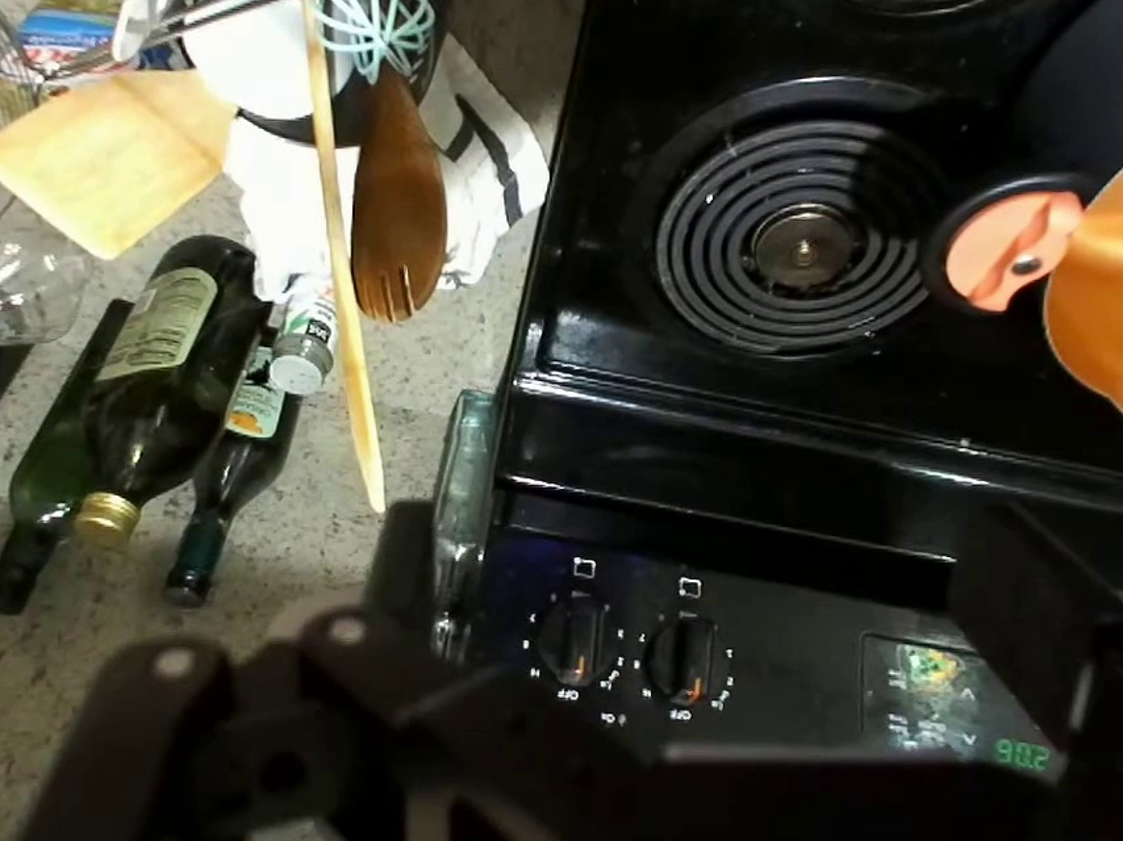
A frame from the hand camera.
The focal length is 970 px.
For the wooden spatula located at (109, 153), the width is 0.065 meters.
